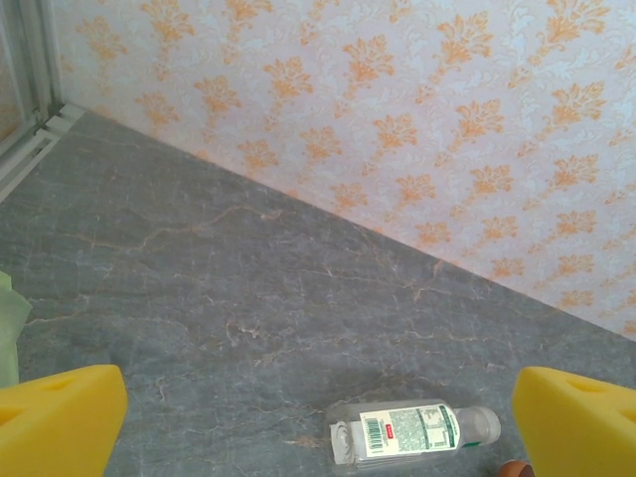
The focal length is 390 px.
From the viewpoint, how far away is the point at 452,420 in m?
0.401

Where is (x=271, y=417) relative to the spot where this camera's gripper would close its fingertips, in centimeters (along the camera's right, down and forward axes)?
(-4.3, 14.6, 30.1)

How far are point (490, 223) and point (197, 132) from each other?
0.428 meters

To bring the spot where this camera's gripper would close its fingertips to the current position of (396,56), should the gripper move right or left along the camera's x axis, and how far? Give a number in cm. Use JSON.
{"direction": "right", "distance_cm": 8.5}

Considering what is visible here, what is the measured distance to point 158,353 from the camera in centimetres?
38.7

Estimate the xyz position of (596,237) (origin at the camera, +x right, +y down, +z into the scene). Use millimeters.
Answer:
(395, -3, 540)

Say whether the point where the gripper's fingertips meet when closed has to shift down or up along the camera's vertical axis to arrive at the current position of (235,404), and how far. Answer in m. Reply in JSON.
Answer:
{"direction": "down", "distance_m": 0.130}

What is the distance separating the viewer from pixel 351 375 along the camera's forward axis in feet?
1.491

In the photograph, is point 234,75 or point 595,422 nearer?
point 595,422

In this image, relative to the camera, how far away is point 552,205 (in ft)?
1.684

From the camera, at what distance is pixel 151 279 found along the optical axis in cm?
42.4

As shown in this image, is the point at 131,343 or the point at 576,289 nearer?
the point at 131,343

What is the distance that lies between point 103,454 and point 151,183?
1.472ft

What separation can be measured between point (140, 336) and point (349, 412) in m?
0.218

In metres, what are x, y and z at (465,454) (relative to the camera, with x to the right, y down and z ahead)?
(0.179, 0.253, 0.456)

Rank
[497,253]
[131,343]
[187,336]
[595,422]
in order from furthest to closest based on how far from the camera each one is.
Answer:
[497,253] > [187,336] > [131,343] > [595,422]

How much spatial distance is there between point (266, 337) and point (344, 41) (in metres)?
0.329

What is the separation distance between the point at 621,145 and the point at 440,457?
39.2 cm

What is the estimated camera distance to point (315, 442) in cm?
39.9

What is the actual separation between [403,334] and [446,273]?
149mm

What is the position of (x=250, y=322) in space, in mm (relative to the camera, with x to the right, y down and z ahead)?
(-70, 94, 442)

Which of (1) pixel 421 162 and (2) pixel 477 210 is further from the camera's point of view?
(2) pixel 477 210

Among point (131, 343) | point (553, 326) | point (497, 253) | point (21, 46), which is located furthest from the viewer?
point (553, 326)

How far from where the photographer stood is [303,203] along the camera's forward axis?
57.3cm

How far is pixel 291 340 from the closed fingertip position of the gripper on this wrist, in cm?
36.6

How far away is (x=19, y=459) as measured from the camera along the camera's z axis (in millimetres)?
63

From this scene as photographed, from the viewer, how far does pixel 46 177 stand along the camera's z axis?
44.0 cm
